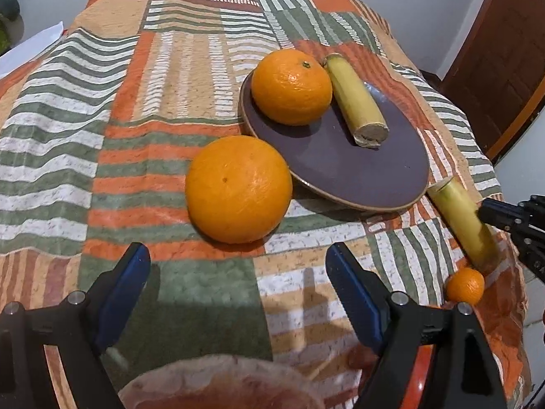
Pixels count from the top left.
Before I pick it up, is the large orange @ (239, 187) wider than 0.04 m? yes
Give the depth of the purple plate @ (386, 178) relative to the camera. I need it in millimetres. 198 mm
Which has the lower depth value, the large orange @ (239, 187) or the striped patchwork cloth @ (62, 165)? the large orange
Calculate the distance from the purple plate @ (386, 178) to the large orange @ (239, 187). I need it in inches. 5.8 in
